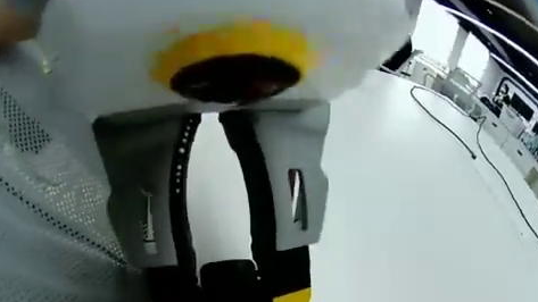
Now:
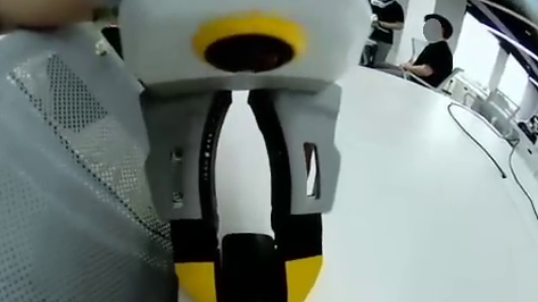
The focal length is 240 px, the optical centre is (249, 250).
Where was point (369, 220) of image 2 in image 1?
[346, 227]
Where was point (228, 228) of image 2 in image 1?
[204, 258]
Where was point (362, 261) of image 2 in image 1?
[345, 273]
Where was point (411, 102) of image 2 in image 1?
[371, 90]
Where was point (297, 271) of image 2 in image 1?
out of view
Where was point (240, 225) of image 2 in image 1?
[217, 251]
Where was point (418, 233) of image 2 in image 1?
[397, 232]
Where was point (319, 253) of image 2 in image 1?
[307, 286]
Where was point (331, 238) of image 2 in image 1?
[310, 253]
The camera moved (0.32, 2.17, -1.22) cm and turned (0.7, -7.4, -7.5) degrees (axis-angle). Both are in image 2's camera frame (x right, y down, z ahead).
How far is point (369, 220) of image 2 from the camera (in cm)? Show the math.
In image 1: (346, 227)
Lens distortion: too large to triangulate
Depth ~ 19.5 cm
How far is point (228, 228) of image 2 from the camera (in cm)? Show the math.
In image 1: (204, 258)
Lens distortion: small
Corrected for the turn = (204, 258) rotated by (-0.7, 7.4, 7.5) degrees = (235, 257)
Parallax in y = 257 - 228 = 29 px
Pixels from centre = 257 - 250 = 7 px
Depth = (focal length * move down - pixels from centre * move ahead) / parallax = (240 * 2.17 - 7 * (-1.22)) / 29 = (520.8 - (-8.54)) / 29 = 529.34 / 29 = 18.3 cm
